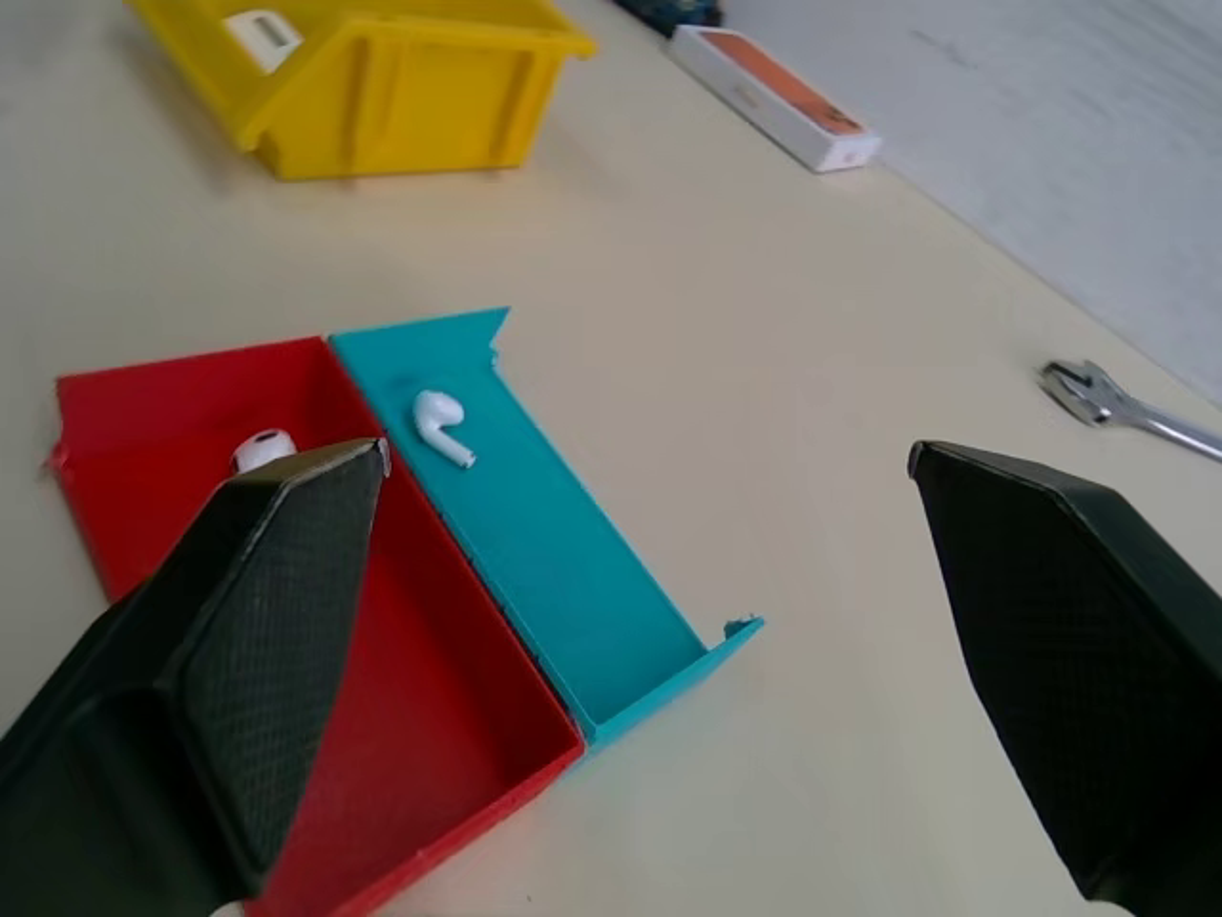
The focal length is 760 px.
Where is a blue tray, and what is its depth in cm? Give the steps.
Pixel: (558, 535)
Edge pixels: (440, 319), (681, 691)
Span in the image = √((681 - 440)² + (691 - 319)²) = 443 px
Actual span ≈ 15.5 cm
Depth = focal length × actual span / span in the image = 760 × 15.5 / 443 = 26.6 cm
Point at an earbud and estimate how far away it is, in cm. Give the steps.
Pixel: (434, 411)
Edge pixels: (432, 390), (449, 458)
Span in the image = √((449 - 432)² + (458 - 390)²) = 70 px
Actual span ≈ 2.6 cm
Depth = focal length × actual span / span in the image = 760 × 2.6 / 70 = 28.2 cm
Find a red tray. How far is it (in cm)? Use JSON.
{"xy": [447, 730], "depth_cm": 20.6}
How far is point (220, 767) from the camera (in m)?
0.06
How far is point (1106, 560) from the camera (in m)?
0.07
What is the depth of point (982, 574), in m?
0.08
